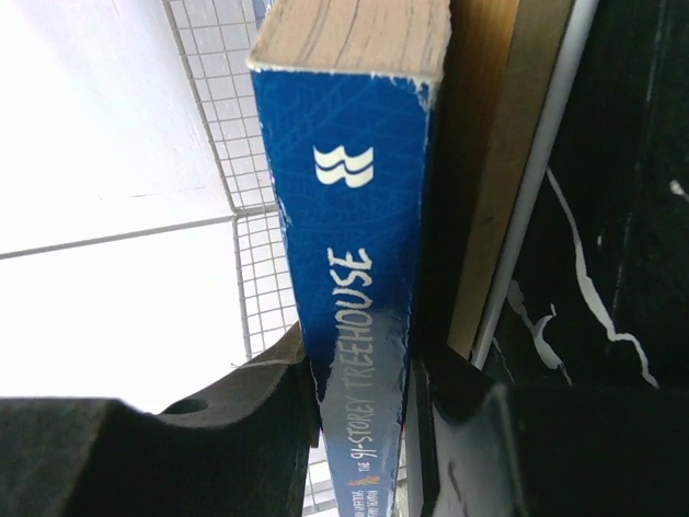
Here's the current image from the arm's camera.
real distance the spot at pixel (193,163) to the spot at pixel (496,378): 45.9 centimetres
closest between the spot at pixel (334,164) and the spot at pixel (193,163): the spot at pixel (334,164)
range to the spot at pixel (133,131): 48.0 centimetres
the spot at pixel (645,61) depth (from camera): 5.8 centimetres
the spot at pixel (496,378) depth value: 13.4 centimetres
